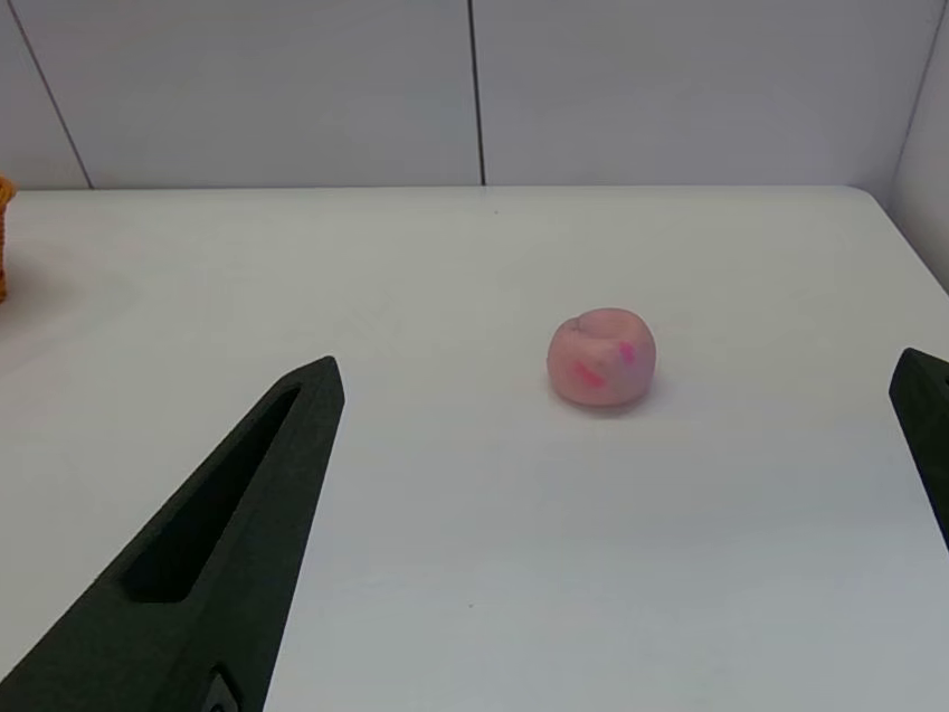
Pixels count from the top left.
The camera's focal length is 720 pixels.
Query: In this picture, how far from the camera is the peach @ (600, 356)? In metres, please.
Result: 0.392
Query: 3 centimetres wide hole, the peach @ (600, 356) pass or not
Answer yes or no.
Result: No.
